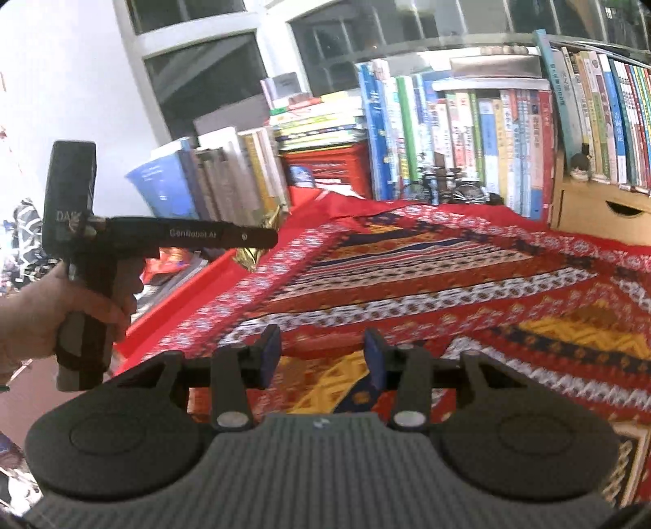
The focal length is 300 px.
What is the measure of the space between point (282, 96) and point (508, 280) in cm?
75.6

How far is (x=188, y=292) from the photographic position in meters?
0.463

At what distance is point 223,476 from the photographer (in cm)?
4.0

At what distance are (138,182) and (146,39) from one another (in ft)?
1.238

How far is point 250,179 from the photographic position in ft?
2.069

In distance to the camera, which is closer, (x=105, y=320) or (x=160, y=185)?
(x=105, y=320)

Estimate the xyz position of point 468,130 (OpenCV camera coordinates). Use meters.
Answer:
(0.248, -0.222, 0.443)

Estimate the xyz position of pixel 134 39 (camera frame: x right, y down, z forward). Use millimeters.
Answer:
(-457, -534, 475)

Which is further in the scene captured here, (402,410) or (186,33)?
(186,33)

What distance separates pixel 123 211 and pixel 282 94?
1.764 feet

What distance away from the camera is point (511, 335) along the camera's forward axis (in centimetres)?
28.1

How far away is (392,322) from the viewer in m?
0.349

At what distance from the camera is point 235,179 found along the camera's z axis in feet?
1.990

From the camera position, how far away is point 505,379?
0.069m

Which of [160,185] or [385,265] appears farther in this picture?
[160,185]

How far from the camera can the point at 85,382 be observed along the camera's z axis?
6.65 inches

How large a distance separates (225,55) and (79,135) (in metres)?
0.458

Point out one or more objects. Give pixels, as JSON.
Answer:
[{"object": "wooden drawer box", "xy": [602, 211]}]
